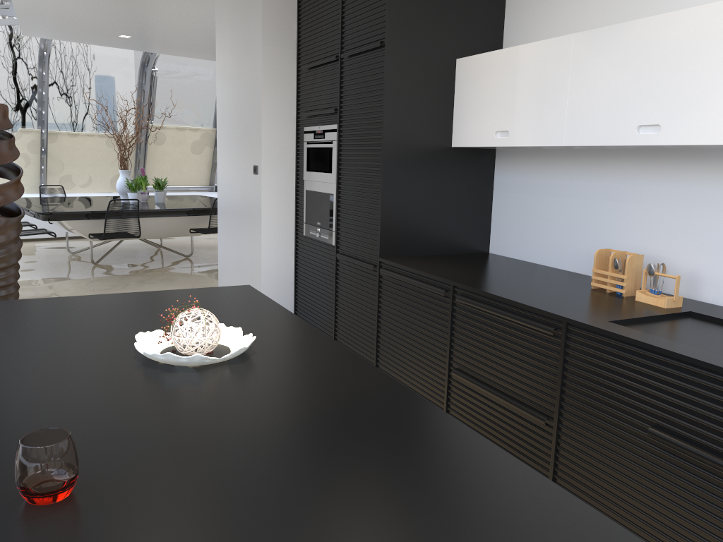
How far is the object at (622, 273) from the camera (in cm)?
284.4
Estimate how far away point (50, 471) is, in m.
0.997
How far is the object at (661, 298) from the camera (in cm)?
268.4
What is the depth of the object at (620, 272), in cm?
285.1
